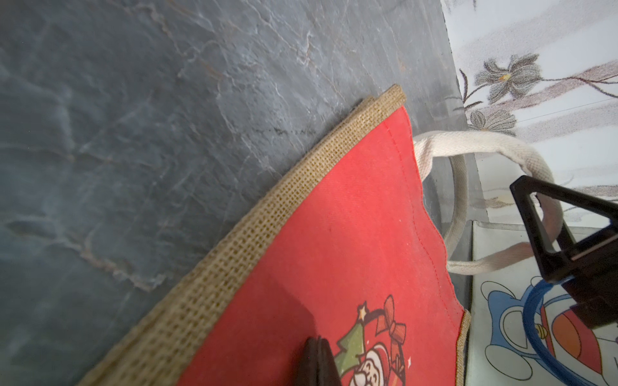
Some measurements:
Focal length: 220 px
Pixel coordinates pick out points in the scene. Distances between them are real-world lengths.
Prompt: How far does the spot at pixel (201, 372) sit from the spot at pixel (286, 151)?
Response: 7.9 centimetres

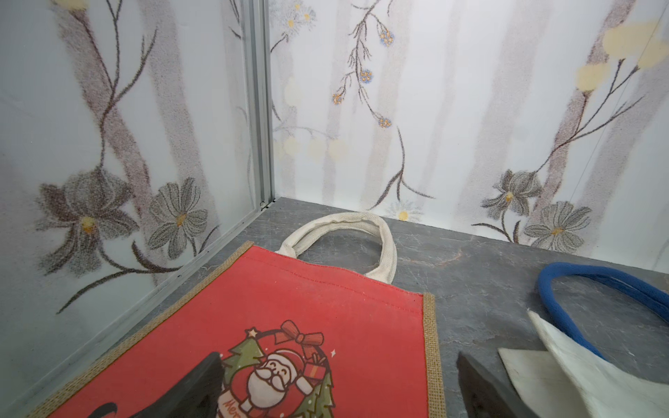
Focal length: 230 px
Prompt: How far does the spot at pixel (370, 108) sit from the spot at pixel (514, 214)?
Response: 33.1 centimetres

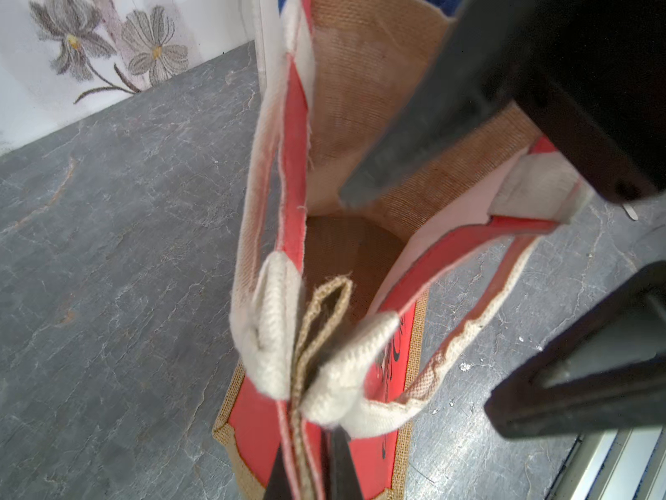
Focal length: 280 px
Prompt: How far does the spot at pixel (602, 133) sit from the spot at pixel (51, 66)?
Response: 56.0 centimetres

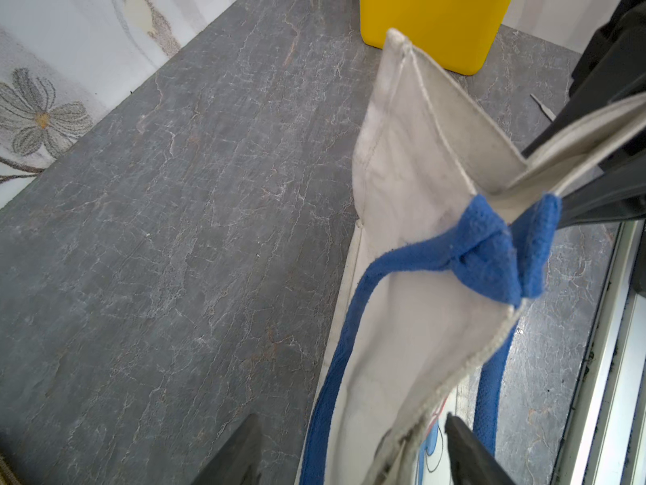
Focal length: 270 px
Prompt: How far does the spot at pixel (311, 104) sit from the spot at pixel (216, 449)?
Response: 39.7 centimetres

